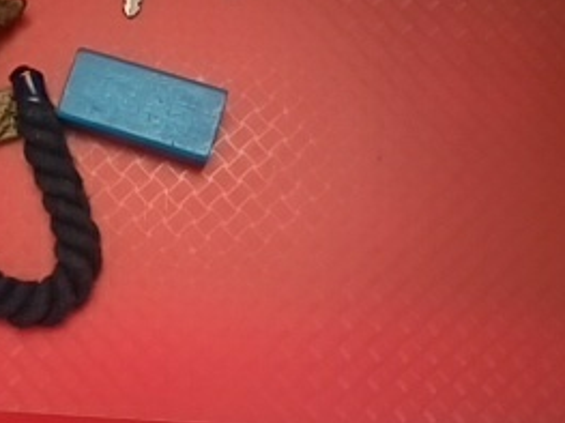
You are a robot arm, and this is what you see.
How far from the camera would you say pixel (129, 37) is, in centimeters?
29.6
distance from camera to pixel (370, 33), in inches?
12.5
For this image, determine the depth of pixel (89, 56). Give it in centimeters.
28.1
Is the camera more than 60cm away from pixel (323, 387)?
no
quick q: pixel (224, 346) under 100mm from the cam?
no
